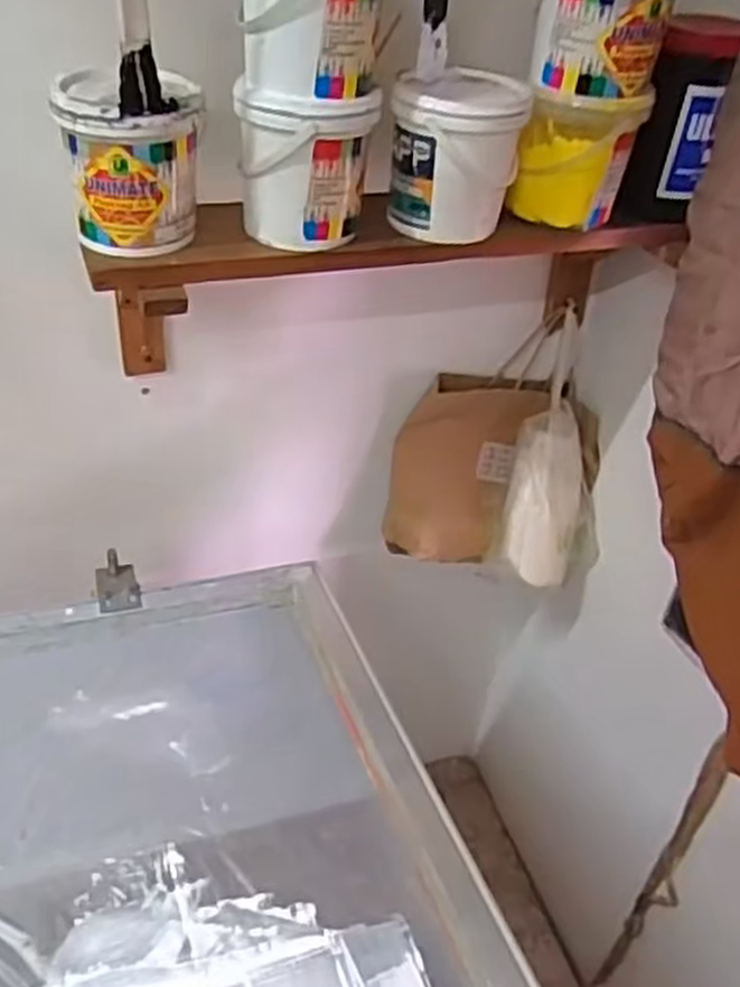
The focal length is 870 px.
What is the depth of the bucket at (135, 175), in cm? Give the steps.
Endpoints: (114, 69), (114, 257)
Real size ≈ 16.2 cm
Size in pixels = 257 - 69 = 188 px
Depth = focal length * real size / size in pixels = 870 * 16.2 / 188 = 75.0 cm
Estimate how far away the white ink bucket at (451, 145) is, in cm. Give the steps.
Endpoints: (460, 67), (460, 245)
Real size ≈ 16.5 cm
Size in pixels = 245 - 67 = 178 px
Depth = focal length * real size / size in pixels = 870 * 16.5 / 178 = 80.6 cm
